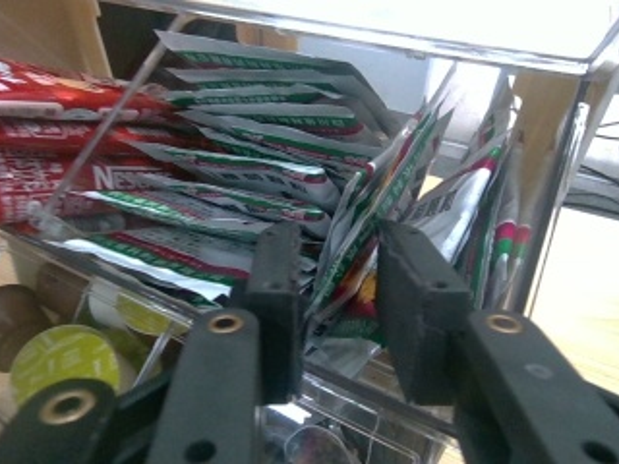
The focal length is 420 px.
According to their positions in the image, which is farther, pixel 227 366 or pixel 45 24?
pixel 45 24

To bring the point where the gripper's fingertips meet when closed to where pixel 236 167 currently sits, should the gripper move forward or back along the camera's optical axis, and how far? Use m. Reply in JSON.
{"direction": "forward", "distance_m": 0.025}

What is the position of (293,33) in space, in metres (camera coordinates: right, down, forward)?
(-0.005, -0.063, 0.133)

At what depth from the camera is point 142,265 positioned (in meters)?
0.119

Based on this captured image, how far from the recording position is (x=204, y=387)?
2.25 inches

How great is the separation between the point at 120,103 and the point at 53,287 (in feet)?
0.565

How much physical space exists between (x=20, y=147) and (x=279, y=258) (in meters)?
0.088

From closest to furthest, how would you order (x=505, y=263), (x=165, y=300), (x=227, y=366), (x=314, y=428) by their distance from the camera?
(x=227, y=366) → (x=505, y=263) → (x=165, y=300) → (x=314, y=428)

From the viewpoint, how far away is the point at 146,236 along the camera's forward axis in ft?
0.441

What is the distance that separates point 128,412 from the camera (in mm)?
61

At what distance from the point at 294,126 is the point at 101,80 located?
78mm

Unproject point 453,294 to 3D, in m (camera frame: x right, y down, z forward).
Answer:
(0.024, 0.010, 0.070)

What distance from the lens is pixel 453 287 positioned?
7.1 cm

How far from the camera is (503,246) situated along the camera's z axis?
0.330 feet

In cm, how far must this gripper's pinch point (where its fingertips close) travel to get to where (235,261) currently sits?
3.0

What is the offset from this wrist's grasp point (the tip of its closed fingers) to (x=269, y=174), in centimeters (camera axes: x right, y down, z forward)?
(-2.0, -2.5, 2.2)

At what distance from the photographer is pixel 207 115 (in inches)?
5.93

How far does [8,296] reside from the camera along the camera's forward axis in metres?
0.248

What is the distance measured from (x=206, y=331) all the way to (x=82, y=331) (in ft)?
0.604

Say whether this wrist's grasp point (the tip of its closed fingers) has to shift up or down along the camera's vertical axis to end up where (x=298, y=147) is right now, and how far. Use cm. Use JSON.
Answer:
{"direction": "up", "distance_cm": 3.5}

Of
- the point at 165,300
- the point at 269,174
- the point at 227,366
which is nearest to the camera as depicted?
the point at 227,366

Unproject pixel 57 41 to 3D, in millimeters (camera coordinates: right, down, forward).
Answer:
(-148, -111, 241)

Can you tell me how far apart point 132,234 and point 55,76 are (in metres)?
0.059

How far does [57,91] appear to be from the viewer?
0.408 feet

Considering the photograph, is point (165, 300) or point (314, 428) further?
point (314, 428)

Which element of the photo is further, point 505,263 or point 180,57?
point 180,57
